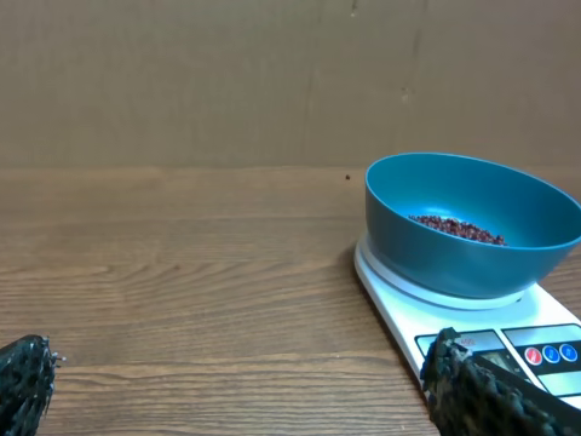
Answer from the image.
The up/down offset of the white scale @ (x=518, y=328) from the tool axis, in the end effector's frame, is 13.9 cm down.
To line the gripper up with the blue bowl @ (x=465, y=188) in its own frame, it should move 22.3 cm right and 7.4 cm down.
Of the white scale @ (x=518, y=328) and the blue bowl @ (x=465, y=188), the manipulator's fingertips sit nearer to the white scale.
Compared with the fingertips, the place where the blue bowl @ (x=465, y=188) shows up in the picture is higher.
